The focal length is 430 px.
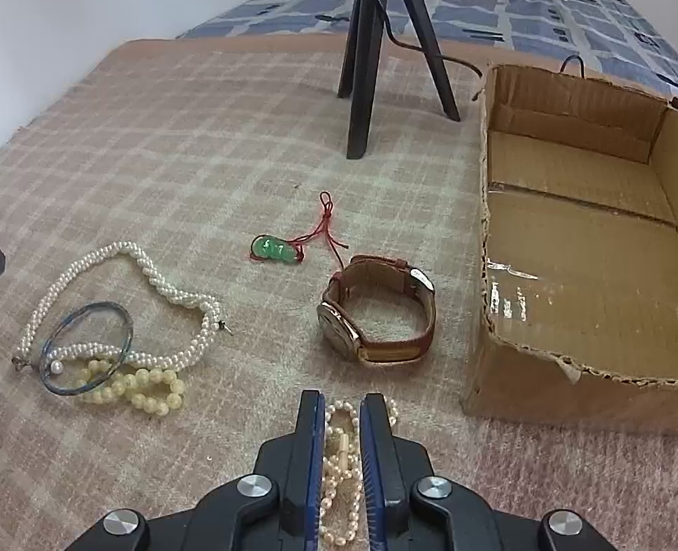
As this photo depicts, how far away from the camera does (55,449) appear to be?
18.2 cm

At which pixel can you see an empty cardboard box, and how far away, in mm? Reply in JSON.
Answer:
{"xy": [623, 383], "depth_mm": 121}

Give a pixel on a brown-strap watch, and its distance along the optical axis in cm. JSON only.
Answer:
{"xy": [375, 312], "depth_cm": 22.7}

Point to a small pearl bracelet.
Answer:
(342,474)

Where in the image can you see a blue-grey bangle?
(90,317)

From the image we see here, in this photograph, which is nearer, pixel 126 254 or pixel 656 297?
pixel 656 297

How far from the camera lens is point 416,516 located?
6.9 cm

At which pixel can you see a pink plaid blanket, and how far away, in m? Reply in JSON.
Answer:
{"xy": [190, 138], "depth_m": 0.368}

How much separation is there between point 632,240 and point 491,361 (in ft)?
0.584

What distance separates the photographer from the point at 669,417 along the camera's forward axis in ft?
0.447

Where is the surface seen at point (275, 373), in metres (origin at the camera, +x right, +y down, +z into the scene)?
(-0.032, 0.048, 0.208)

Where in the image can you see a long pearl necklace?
(163, 284)

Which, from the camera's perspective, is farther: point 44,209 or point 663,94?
point 663,94

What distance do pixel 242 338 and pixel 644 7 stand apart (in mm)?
1701

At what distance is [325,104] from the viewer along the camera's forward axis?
1.291 ft

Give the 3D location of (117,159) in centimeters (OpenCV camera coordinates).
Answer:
(-21.0, -11.3, 36.2)

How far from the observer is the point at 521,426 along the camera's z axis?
178 mm

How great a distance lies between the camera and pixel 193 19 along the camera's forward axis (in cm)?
74.6

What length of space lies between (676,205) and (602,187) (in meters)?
0.064

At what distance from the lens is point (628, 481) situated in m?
0.151

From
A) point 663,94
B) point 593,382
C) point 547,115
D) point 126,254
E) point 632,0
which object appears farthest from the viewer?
point 632,0

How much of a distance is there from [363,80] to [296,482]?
0.301 m

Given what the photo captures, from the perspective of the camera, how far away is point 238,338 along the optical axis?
223mm
